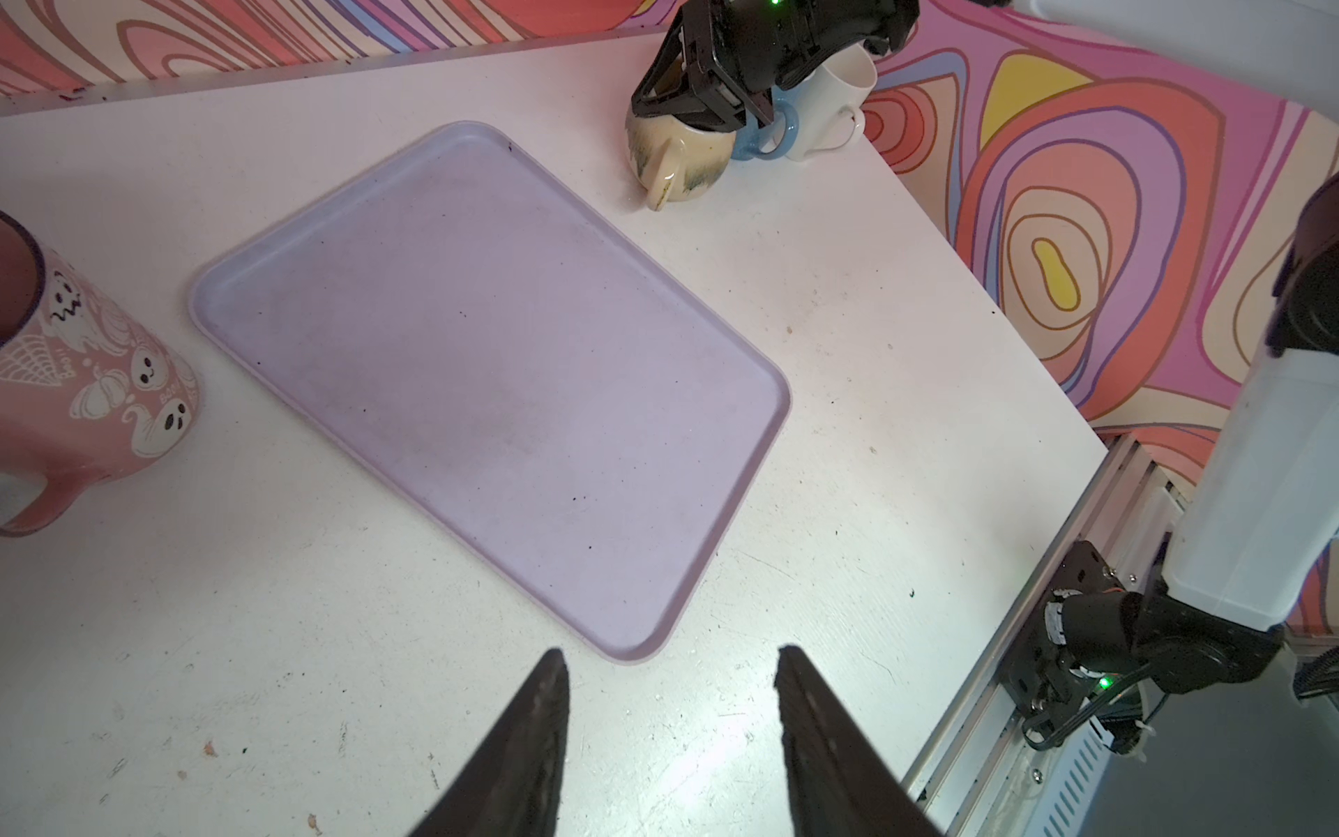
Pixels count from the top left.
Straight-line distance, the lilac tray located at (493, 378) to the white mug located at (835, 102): 43.3cm.
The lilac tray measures 27.1cm across.
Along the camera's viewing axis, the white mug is 48.7cm out.
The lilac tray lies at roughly 35.1cm from the camera.
